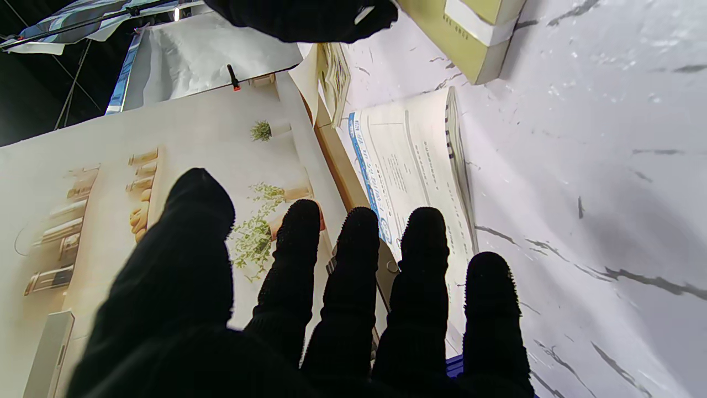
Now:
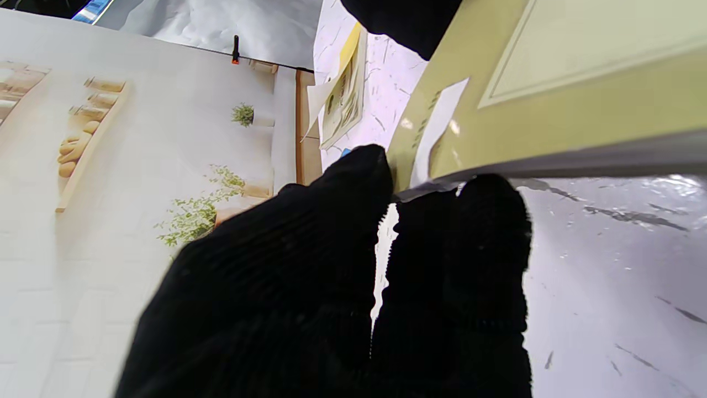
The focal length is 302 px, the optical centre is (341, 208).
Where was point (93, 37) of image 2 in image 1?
[120, 122]
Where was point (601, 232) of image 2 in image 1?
[576, 37]
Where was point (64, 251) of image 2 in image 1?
hidden
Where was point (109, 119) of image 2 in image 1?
[156, 183]
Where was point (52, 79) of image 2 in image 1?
[104, 170]
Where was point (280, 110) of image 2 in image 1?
[292, 112]
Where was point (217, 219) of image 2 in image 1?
[271, 230]
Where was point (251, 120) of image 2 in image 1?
[269, 133]
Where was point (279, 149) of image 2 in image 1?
[303, 148]
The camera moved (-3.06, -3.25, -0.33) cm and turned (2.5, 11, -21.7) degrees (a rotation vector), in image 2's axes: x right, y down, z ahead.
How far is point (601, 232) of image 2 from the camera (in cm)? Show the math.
Same point in image 1: (576, 37)
Lens distortion: small
Without the rotation = (576, 37) rotated by (-2.5, -11, 21.7) degrees = (528, 148)
Disparity in y = 148 - 232 = -84 px
Pixels from centre = 148 - 208 = -60 px
Depth = (focal length * move down - pixels from centre * move ahead) / disparity = (302 * (-3.25) - (-60) * (-0.33)) / (-84) = (-981.5 - 19.8) / (-84) = -1001.3 / (-84) = 11.9 cm
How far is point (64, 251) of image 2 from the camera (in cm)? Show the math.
Same point in image 1: hidden, so can't triangulate
Estimated depth ~ 56.4 cm
